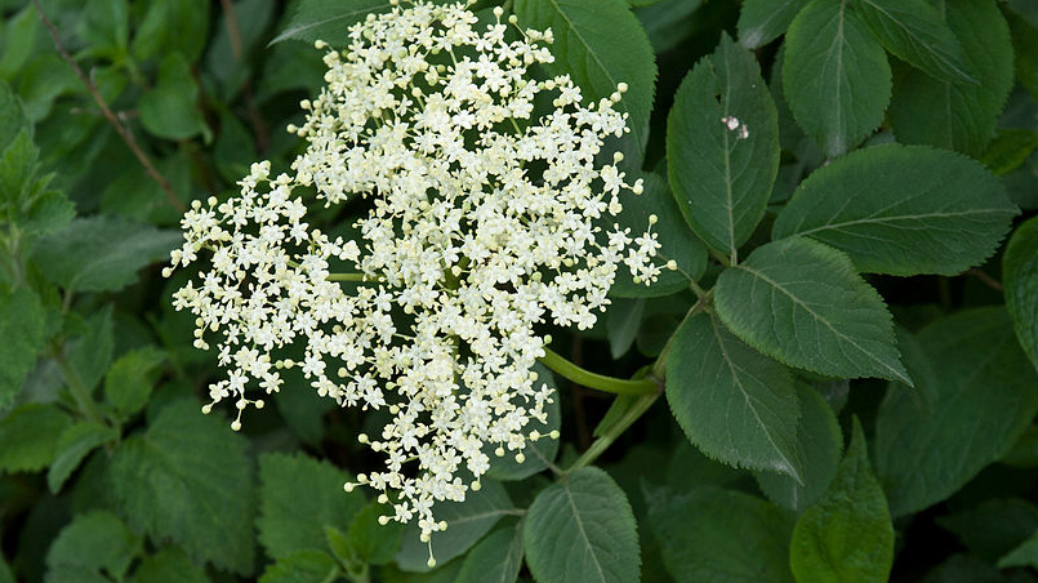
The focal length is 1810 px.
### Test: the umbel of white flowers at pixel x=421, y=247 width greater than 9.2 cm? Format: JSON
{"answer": true}

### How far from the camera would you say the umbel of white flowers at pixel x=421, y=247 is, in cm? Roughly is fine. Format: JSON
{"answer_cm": 53}

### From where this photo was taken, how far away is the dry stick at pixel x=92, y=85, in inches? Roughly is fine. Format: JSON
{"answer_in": 30}

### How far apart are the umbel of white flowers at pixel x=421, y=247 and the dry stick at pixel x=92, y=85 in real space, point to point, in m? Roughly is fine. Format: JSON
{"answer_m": 0.28}

